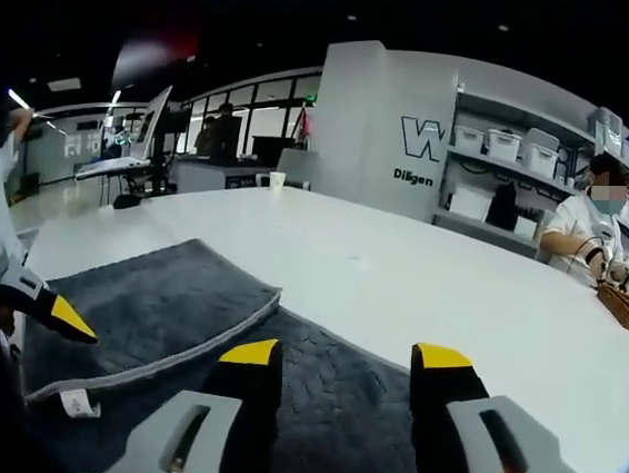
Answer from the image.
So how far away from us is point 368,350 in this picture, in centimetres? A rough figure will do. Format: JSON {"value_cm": 21}
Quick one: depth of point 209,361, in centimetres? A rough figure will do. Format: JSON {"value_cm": 17}
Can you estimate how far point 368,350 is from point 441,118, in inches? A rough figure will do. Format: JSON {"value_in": 107}
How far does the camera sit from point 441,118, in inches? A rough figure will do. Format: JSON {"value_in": 83}
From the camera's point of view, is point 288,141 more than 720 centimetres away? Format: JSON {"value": false}
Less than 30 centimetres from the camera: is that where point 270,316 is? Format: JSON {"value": true}
